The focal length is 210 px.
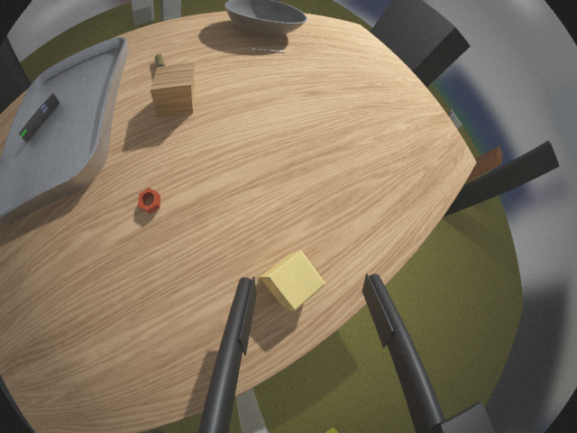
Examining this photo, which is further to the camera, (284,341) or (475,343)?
(475,343)

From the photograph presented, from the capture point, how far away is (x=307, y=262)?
0.131m

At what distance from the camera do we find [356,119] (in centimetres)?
22.9

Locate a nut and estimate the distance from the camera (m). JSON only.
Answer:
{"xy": [145, 197], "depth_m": 0.132}

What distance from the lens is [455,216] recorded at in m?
1.709

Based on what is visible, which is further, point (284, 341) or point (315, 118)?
point (315, 118)

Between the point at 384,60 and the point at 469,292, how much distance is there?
7.738ft

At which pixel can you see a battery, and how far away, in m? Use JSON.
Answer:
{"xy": [159, 60], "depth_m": 0.162}

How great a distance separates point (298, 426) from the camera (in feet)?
2.587

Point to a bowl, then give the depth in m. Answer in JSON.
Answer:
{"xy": [265, 13], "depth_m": 0.243}

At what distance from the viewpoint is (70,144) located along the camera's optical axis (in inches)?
4.56

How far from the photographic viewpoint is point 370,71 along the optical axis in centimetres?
29.2

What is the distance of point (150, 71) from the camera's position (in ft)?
0.544

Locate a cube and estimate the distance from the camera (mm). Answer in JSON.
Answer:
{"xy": [293, 280], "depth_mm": 125}

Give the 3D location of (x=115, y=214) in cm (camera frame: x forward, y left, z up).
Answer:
(12.4, 13.5, 0.2)

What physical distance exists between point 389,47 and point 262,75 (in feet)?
4.363

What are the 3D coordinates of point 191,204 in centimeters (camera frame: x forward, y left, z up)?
(14.6, 7.3, 0.9)

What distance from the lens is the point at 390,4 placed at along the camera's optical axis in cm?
68.8

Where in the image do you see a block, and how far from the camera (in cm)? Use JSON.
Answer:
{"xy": [173, 89], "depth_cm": 13.2}

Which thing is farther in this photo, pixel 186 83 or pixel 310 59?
pixel 310 59

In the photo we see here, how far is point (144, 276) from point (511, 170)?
1883 mm

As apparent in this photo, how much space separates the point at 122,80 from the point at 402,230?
1.203 feet
